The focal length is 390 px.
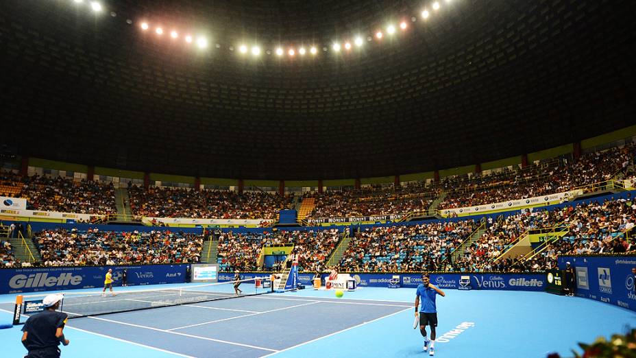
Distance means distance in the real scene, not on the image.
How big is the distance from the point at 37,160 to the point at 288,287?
35218mm

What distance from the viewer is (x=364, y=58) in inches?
1608

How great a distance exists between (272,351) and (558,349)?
774 cm

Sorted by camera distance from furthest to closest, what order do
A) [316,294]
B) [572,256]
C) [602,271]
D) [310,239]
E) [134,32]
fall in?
1. [310,239]
2. [134,32]
3. [316,294]
4. [572,256]
5. [602,271]

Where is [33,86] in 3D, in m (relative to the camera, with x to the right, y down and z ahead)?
(-27.13, -8.85, 37.50)

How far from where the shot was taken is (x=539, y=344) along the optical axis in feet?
36.7

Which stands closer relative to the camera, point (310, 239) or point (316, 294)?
point (316, 294)

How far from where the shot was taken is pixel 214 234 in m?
48.4

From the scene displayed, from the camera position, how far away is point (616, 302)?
60.3 feet

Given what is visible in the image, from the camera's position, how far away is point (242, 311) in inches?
766

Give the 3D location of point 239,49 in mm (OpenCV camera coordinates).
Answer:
(-8337, -13725, 41812)

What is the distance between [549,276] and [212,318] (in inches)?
837

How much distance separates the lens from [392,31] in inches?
1491

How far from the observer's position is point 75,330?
14578 mm

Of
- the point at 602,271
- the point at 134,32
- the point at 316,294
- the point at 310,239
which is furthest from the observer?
the point at 310,239

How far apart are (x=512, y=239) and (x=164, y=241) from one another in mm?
35131

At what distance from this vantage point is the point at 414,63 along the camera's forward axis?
129ft

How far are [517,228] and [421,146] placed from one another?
17.8 m

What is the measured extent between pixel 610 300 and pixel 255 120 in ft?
126

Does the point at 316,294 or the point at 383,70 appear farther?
the point at 383,70

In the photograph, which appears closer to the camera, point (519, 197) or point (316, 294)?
point (316, 294)

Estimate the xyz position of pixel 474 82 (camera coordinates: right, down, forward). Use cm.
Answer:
(1549, -953, 3894)

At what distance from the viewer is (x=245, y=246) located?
4703 centimetres
